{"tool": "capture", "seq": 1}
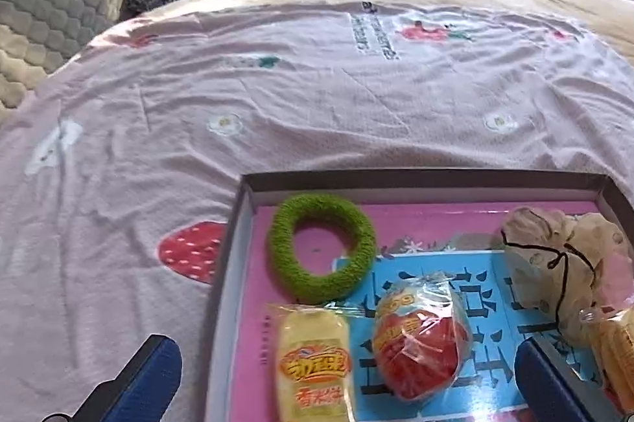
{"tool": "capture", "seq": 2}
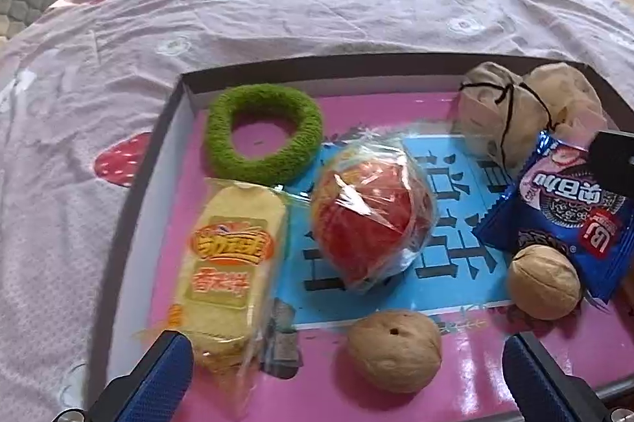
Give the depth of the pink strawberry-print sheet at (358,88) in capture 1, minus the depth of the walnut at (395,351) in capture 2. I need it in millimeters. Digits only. 282
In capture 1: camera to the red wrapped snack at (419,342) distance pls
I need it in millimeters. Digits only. 175
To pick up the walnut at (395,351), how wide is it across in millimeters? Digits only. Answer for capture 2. 34
